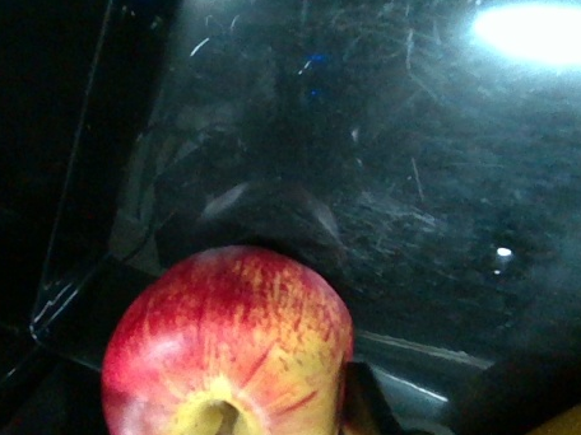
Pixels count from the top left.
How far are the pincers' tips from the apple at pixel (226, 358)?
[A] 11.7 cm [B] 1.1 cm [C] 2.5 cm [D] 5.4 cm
[D]
